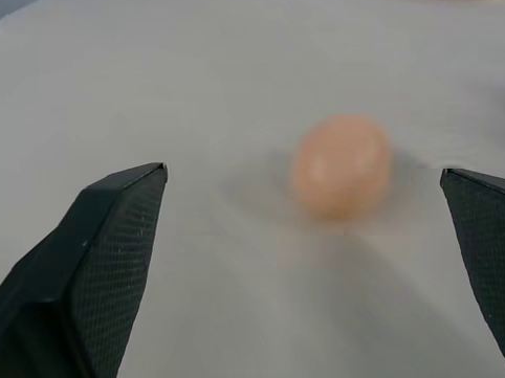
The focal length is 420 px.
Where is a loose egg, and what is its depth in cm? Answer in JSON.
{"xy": [341, 165], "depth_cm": 15.7}
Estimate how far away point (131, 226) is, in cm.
7.9
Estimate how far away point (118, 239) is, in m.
0.072
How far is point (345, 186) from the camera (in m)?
0.159
